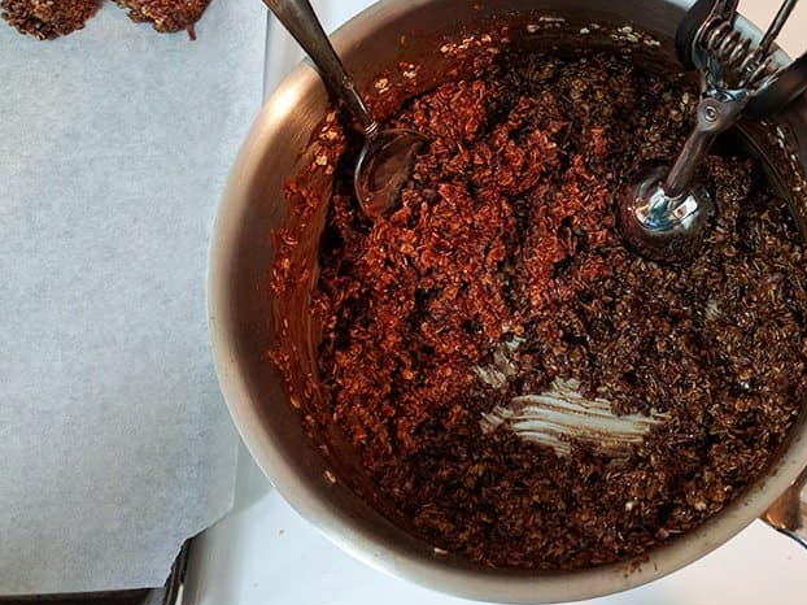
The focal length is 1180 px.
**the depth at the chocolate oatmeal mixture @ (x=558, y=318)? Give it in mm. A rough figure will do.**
471 mm.

